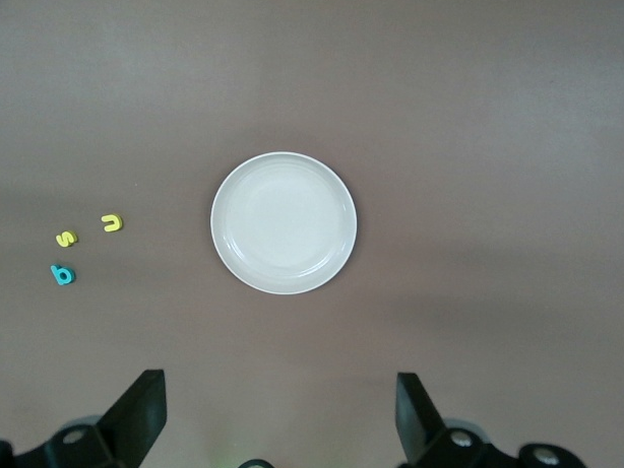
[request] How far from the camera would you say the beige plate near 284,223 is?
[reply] That's 553 mm.
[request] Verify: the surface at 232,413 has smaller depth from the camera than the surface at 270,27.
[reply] no
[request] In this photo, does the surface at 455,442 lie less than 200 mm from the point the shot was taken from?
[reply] yes
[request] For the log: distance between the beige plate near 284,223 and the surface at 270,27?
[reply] Around 255 mm, point to point.
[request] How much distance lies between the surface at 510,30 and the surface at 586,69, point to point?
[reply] They're about 112 mm apart.
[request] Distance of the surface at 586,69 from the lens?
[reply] Looks like 503 mm.
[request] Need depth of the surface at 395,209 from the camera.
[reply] Maybe 551 mm.
